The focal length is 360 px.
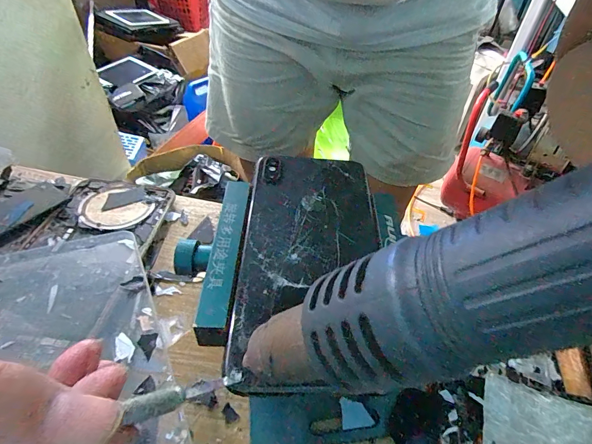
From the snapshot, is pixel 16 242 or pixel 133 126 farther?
pixel 133 126

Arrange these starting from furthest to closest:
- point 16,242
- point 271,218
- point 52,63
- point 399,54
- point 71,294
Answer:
point 52,63, point 399,54, point 16,242, point 71,294, point 271,218

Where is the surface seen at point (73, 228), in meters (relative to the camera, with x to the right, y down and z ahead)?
(-0.158, 0.005, 0.275)

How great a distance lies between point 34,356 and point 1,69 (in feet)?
2.381

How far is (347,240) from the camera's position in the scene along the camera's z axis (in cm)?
20.2

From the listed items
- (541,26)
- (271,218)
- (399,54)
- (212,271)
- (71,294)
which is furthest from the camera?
(541,26)

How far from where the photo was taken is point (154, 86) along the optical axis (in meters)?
1.569

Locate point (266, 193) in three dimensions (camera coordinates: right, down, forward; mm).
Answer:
(-17, -18, 226)

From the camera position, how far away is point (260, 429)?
194 millimetres

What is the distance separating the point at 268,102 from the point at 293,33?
0.367 ft

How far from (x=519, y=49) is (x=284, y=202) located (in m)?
1.346

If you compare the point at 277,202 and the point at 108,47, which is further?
the point at 108,47

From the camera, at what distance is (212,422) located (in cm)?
20.1

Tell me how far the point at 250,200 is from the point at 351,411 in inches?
5.27

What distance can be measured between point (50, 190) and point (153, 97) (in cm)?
140.2

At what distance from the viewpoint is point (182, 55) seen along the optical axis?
176.8 cm

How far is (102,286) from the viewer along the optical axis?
0.242 meters

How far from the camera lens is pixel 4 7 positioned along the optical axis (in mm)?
682

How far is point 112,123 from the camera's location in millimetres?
978

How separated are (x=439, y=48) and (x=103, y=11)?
1.780 metres

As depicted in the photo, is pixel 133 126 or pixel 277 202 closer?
pixel 277 202

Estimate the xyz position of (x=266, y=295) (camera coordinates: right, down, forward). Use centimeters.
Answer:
(-1.4, 3.6, 17.6)

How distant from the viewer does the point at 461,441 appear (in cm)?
17.0
